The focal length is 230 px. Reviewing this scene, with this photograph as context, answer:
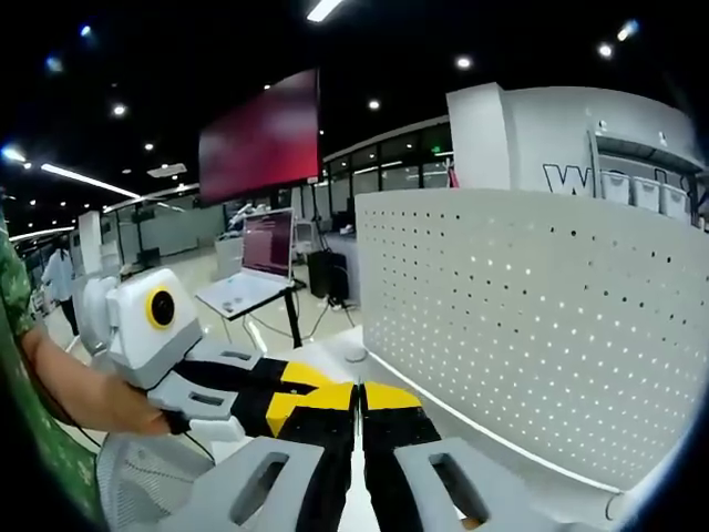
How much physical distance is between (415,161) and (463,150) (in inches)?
61.25

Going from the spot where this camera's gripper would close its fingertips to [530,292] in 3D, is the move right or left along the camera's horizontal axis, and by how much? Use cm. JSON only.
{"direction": "right", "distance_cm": 18.5}

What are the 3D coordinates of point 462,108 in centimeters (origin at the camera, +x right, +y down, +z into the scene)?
(121.7, -193.8, 202.7)

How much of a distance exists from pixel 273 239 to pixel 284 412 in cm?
73.7

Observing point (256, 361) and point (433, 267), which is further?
point (433, 267)

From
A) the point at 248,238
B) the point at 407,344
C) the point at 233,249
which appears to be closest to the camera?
the point at 407,344

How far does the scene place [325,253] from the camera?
268.8cm

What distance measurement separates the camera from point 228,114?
1.974ft

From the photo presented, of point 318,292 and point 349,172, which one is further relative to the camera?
point 349,172

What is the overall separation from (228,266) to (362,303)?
389.0cm

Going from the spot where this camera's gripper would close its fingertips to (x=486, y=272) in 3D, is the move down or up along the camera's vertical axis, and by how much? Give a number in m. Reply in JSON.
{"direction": "up", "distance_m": 0.057}

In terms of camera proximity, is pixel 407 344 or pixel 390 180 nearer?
pixel 407 344

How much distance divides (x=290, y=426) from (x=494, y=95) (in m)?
2.941

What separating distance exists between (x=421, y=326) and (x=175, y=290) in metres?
0.355

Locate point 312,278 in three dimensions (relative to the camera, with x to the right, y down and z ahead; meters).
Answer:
(-0.567, 0.062, 2.889)

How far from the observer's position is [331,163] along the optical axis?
5.195 meters

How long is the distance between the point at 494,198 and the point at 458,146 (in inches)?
105.11

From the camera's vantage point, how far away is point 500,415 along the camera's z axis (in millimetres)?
261

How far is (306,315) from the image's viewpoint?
2523mm

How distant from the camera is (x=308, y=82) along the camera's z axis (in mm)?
463

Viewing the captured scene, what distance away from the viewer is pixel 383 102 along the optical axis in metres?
3.074

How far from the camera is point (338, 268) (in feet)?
8.698

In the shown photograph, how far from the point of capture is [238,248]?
3.666m

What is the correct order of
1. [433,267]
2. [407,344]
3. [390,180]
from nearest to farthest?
1. [433,267]
2. [407,344]
3. [390,180]

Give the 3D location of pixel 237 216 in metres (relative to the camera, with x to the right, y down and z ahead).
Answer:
(-2.340, -1.108, 4.016)

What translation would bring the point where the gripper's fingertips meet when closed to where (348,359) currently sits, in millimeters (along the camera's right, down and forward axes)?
(-35, 150, 406)

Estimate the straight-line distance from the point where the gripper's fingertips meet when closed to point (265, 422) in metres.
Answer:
0.071
